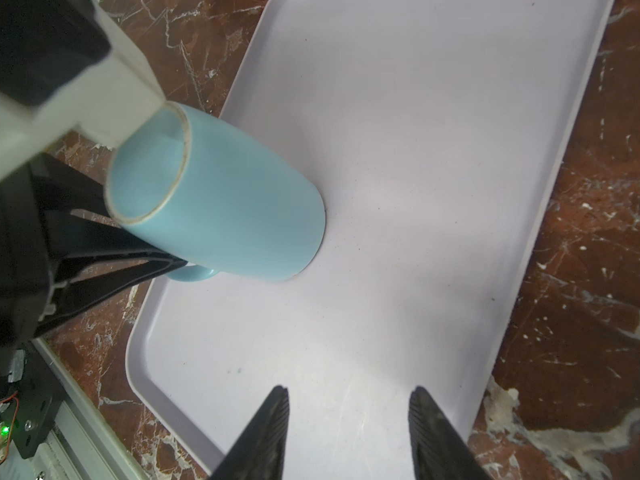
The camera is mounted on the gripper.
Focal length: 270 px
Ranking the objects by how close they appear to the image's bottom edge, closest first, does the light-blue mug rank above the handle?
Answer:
no
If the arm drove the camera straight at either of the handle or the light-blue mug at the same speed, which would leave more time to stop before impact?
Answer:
the handle
